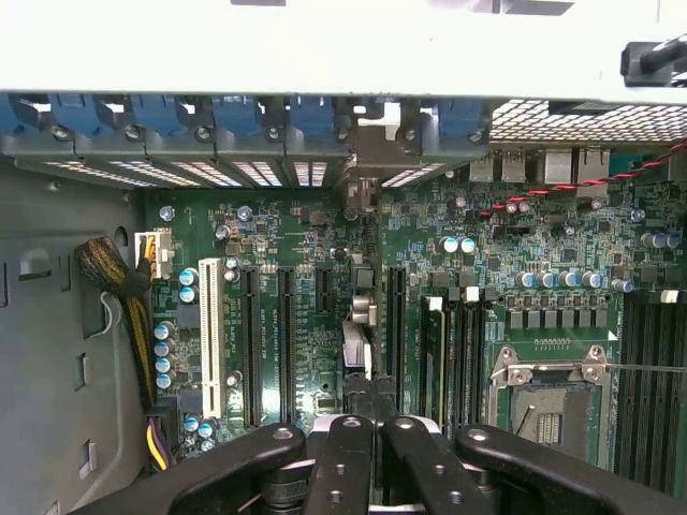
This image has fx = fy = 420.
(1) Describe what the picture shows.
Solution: A black gripper reaches over the inside of an open computer case, where a green circuit board holds slots, capacitors and a socket.
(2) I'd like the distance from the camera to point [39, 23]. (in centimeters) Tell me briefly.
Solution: Looks like 7.9 cm.
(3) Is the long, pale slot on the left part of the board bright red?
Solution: No, it's off-white.
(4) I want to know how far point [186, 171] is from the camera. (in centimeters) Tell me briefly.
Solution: Somewhere near 16.0 cm.
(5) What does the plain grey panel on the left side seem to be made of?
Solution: Sheet metal
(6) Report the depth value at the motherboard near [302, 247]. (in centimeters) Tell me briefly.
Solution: Estimated at 23.5 cm.
